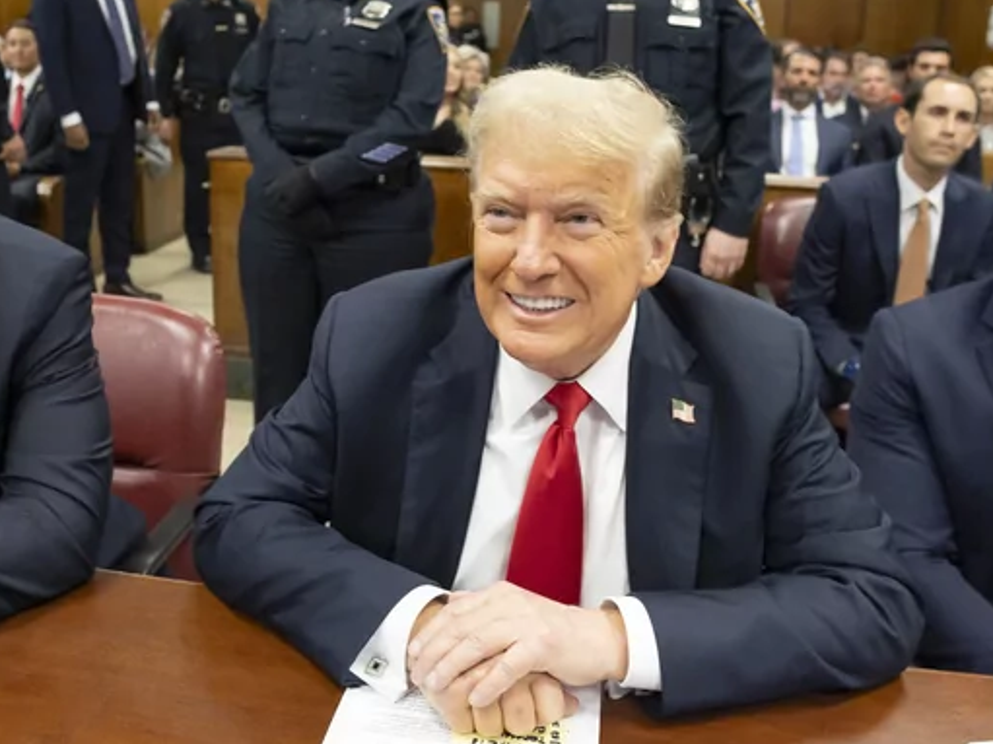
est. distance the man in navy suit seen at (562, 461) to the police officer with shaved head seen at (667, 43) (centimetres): 165.3
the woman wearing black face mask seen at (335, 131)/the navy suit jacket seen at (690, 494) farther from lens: woman wearing black face mask
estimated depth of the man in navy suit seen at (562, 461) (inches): 48.5
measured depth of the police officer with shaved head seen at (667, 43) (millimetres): 2693
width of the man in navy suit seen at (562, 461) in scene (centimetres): 59.0
